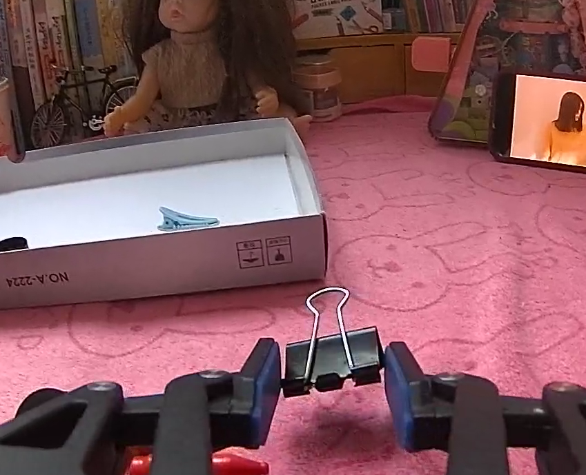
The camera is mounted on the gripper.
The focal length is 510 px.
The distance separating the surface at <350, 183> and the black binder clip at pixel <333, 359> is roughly 25.5 cm.
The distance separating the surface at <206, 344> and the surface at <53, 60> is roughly 52.0 cm.
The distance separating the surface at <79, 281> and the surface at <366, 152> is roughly 29.2 cm.
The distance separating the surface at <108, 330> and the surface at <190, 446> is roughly 17.9 cm.
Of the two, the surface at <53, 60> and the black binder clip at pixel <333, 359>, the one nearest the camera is the black binder clip at pixel <333, 359>.
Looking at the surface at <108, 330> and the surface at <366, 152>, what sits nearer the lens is the surface at <108, 330>.
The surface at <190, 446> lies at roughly 7.2 cm from the camera.
